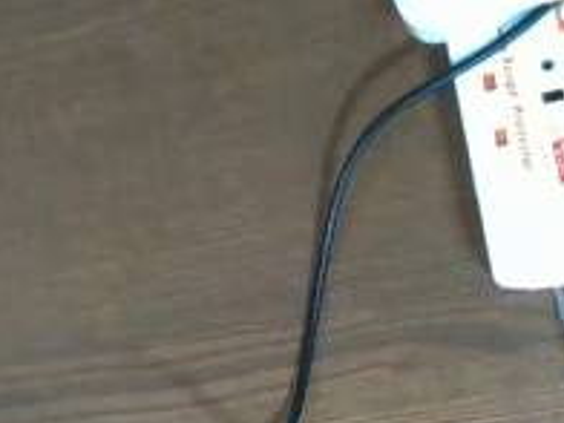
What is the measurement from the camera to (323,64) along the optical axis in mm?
410

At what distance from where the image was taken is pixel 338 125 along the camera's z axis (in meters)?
0.41

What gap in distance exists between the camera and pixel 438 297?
1.290 ft

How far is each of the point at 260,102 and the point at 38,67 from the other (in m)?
0.11

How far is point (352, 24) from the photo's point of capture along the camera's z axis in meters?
0.41

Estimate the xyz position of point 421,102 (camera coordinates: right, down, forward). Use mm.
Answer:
(59, -46, 399)

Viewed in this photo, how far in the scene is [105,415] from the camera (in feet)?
1.37

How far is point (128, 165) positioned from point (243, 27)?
0.08 m

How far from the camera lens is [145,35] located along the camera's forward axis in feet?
1.40

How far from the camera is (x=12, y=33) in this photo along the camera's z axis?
1.447ft

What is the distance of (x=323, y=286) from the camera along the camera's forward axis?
403 mm

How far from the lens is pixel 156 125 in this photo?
423 mm

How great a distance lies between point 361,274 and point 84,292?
12.6 centimetres

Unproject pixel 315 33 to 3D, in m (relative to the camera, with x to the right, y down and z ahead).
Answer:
(0.014, -0.078, 0.412)

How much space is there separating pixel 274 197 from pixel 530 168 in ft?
0.36

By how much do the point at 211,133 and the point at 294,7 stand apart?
6.7cm

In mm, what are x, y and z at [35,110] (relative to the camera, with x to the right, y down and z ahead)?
(-115, -47, 436)
